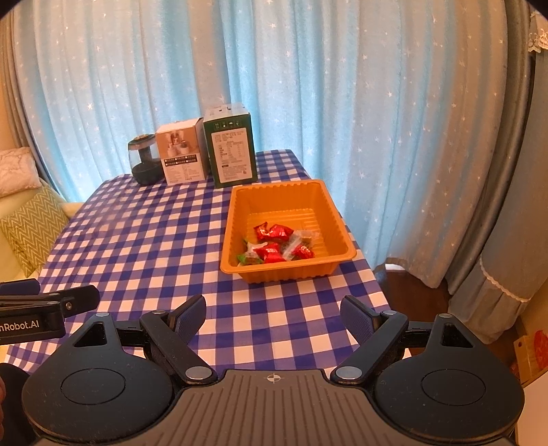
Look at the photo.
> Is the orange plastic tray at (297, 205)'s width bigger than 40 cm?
nope
